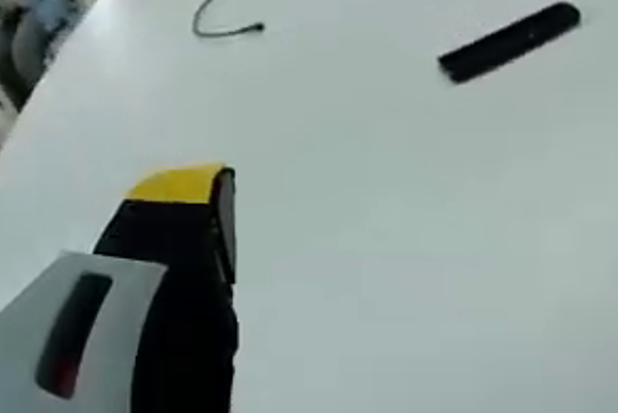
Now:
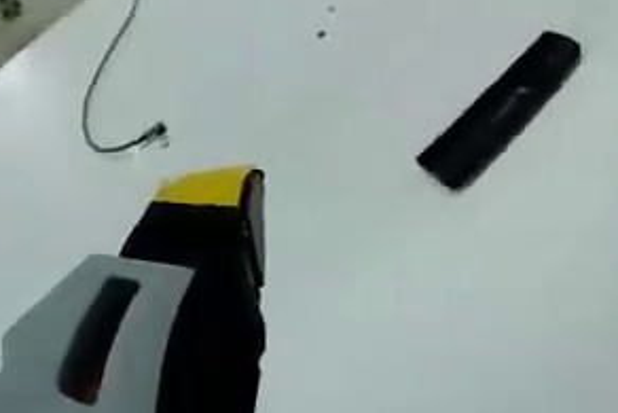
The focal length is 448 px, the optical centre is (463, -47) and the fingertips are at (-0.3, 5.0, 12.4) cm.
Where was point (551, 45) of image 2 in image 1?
[560, 9]
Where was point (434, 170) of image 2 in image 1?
[451, 68]
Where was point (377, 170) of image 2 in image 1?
[412, 87]
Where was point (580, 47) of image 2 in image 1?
[582, 15]
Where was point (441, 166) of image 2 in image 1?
[456, 66]
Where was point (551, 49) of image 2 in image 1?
[558, 12]
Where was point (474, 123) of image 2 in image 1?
[488, 45]
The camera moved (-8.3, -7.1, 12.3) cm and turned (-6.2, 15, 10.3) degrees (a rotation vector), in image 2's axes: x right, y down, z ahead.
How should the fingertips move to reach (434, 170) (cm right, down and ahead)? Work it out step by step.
In image 1: (451, 68)
Lens distortion: too large to triangulate
Depth by eye ~ 27.0 cm
Right of the camera ~ -1.9 cm
Down from the camera ~ 14.3 cm
From the fingertips = (right, down, depth) - fingertips = (-1.9, 14.3, 27.0) - (-0.3, 5.0, 12.4) = (-1.6, 9.3, 14.6) cm
Would the fingertips close on that exact spot? no
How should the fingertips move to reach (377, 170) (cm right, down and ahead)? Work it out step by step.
In image 1: (412, 87)
Lens distortion: too large to triangulate
Depth by eye ~ 28.9 cm
Right of the camera ~ -6.1 cm
Down from the camera ~ 15.5 cm
From the fingertips = (right, down, depth) - fingertips = (-6.1, 15.5, 28.9) - (-0.3, 5.0, 12.4) = (-5.8, 10.5, 16.5) cm
Would the fingertips close on that exact spot? no
